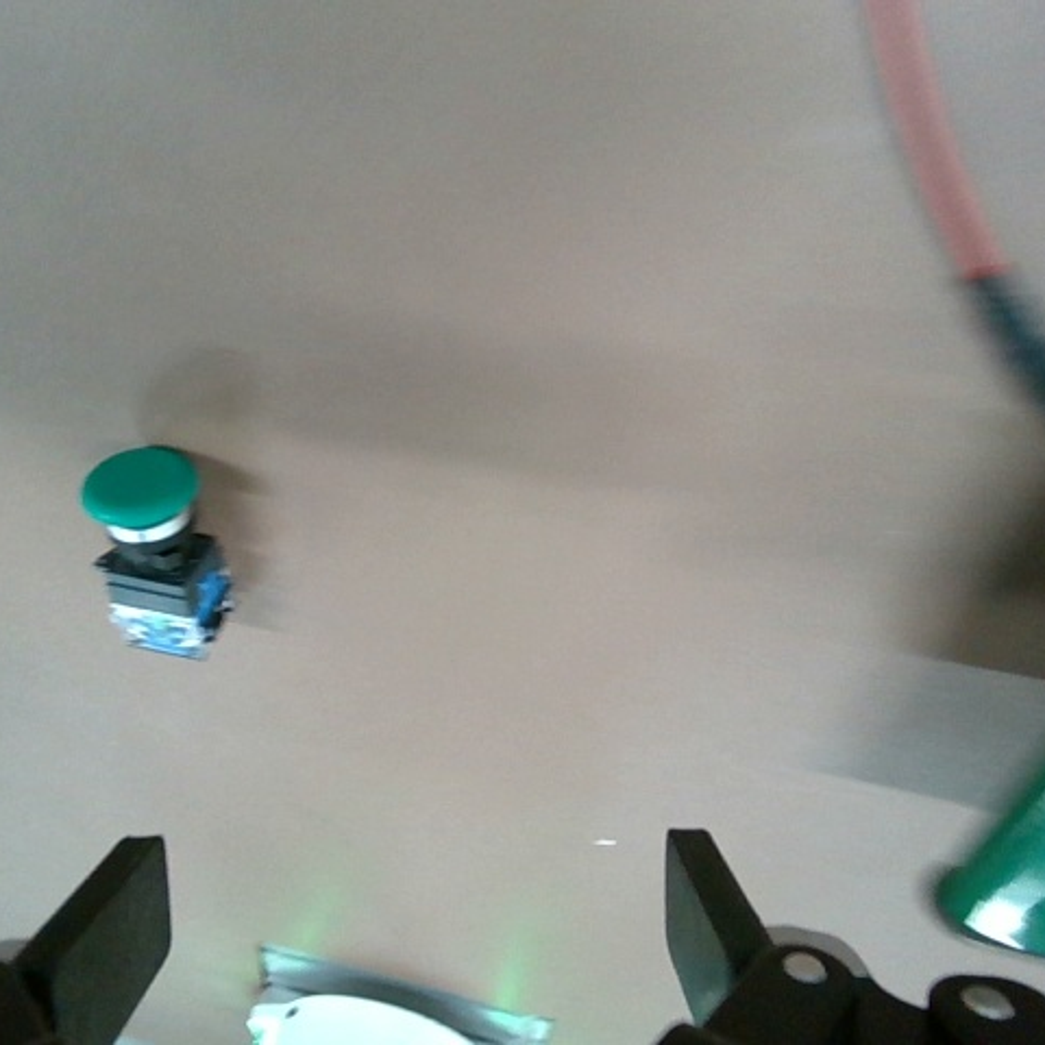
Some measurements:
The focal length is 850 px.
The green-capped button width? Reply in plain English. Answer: 1.5 inches or so.
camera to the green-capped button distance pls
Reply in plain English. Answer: The depth is 11.2 inches.
